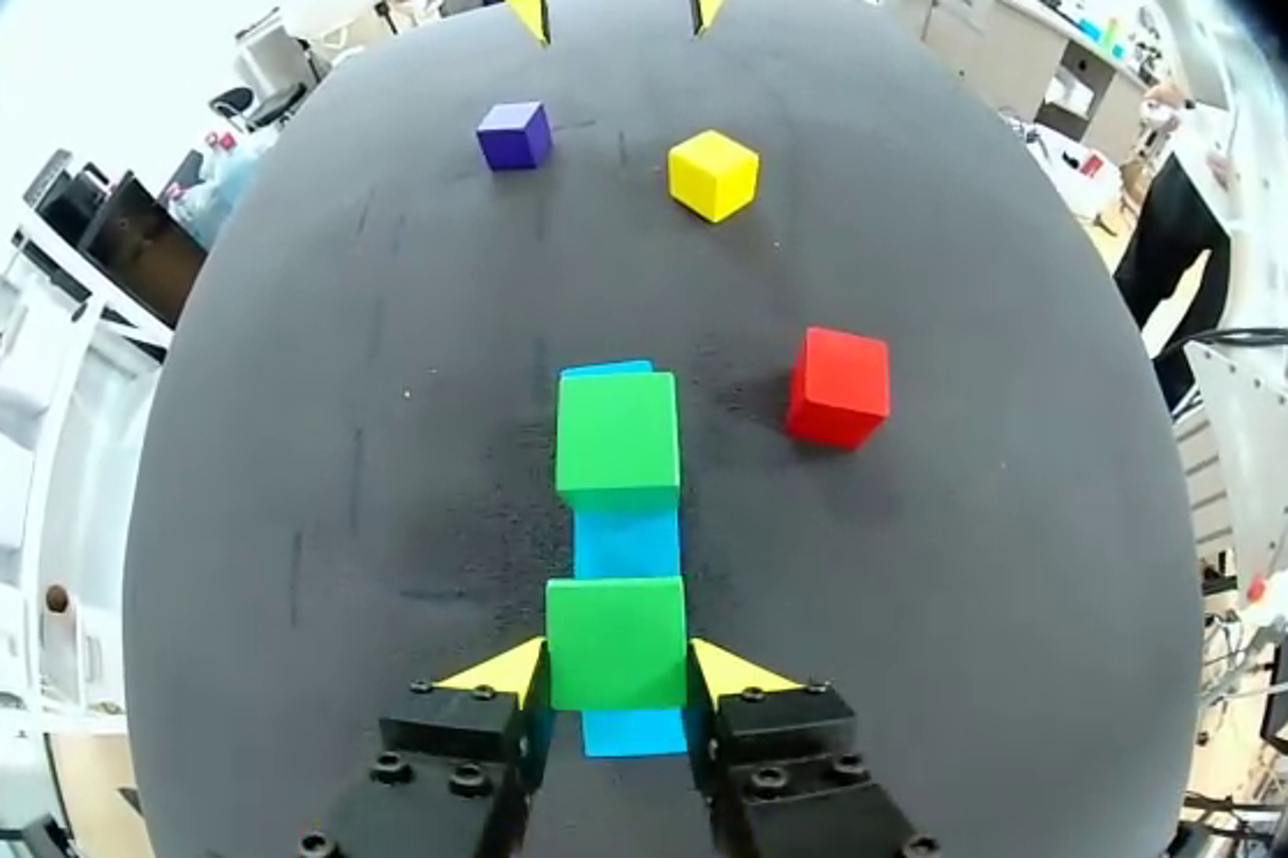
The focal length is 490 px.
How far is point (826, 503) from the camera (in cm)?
16.5
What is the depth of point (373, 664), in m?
0.161
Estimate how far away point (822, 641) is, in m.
0.150
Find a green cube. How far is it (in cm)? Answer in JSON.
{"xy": [616, 644], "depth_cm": 9.9}
